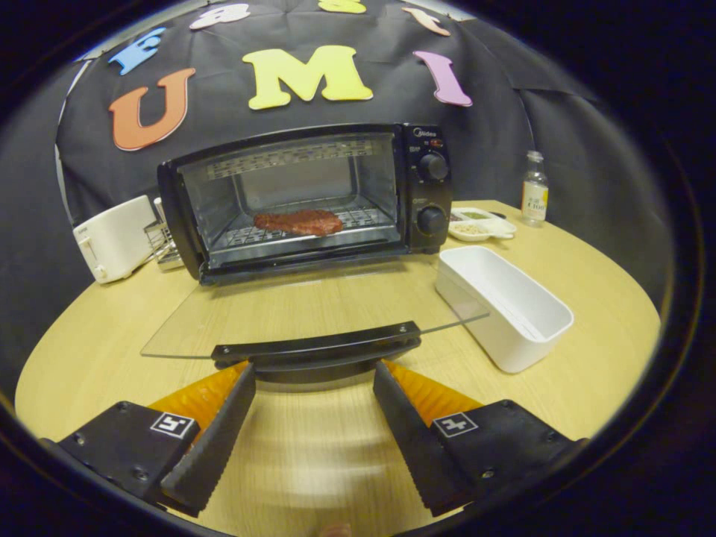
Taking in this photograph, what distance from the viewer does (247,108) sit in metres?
0.431

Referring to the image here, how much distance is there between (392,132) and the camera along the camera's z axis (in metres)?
0.223

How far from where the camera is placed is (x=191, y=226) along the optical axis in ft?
0.732

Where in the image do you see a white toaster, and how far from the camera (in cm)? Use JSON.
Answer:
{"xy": [115, 237], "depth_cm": 27.6}

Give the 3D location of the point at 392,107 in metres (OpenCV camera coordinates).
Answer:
(0.126, -0.520, 0.523)

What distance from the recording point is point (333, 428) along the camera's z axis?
122mm

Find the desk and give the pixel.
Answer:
[80,357]

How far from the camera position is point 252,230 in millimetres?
327

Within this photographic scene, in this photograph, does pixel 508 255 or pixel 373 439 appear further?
pixel 508 255

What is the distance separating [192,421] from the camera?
0.179 feet

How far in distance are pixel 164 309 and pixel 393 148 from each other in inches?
14.48

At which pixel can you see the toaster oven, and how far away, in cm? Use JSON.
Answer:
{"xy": [422, 186], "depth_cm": 25.3}

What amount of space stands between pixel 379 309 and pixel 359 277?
0.225 ft

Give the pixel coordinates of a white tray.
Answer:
(504, 306)

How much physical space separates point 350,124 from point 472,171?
0.634 m

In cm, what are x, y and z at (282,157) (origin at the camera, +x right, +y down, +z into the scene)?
(-8.9, -16.1, 26.1)

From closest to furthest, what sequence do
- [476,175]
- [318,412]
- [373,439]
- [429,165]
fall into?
[373,439], [318,412], [429,165], [476,175]

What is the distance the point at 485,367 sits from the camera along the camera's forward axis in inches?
6.40

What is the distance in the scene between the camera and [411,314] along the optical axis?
22.6 cm

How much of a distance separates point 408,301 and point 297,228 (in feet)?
0.564

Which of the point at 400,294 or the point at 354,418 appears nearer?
the point at 354,418
